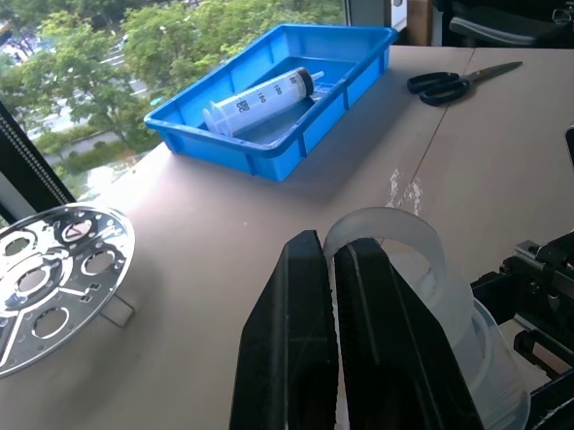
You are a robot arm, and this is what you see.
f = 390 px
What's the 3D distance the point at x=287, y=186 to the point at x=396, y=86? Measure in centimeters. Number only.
26.1
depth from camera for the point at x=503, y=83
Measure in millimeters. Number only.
534
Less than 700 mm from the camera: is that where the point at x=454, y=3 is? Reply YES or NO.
NO
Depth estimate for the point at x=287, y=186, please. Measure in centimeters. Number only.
46.4
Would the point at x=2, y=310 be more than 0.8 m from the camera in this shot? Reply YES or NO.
NO
